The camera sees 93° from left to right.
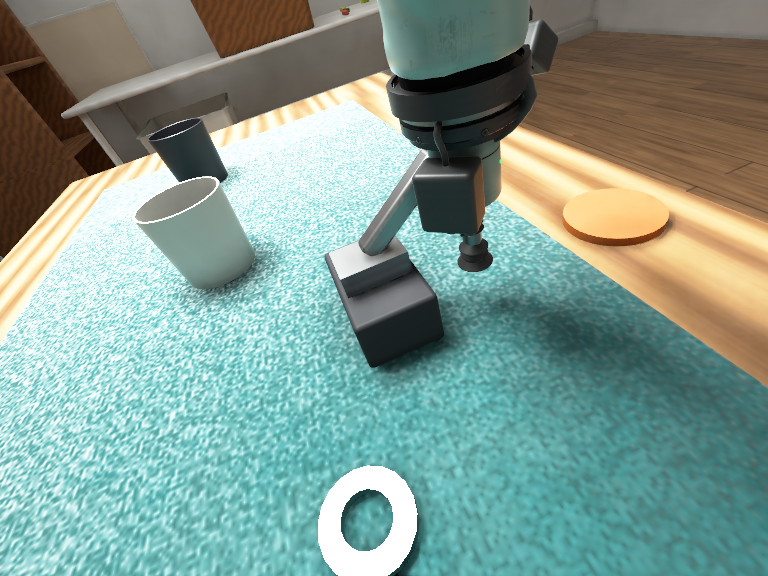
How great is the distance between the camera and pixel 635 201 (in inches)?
12.84

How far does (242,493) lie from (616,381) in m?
0.23

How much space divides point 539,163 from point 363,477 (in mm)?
392

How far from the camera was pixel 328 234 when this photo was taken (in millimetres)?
410

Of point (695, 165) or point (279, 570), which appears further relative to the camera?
point (695, 165)

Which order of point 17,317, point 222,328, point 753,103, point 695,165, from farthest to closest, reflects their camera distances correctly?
point 753,103 → point 695,165 → point 17,317 → point 222,328

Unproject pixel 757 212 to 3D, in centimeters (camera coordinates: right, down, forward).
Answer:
(133.8, -27.0, 130.8)

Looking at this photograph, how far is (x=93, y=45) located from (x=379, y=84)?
2662 millimetres

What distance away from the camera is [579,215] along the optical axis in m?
0.33

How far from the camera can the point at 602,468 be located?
0.596 ft

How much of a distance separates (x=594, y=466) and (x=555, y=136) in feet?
7.62

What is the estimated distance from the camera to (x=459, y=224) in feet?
0.64

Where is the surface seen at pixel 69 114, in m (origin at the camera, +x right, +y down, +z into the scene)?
(-1.638, -0.904, 1.902)

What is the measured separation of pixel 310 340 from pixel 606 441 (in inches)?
8.17

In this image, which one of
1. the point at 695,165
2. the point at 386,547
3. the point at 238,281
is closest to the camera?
the point at 386,547

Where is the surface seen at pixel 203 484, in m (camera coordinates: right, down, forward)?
(-0.112, 0.121, 0.226)

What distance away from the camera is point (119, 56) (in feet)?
8.10

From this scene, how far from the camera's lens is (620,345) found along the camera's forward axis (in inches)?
8.97

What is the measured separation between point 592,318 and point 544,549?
14.5cm

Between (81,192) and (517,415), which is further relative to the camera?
(81,192)

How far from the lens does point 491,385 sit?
0.750 ft

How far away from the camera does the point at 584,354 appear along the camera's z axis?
9.02 inches

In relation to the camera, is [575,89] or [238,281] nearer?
[238,281]
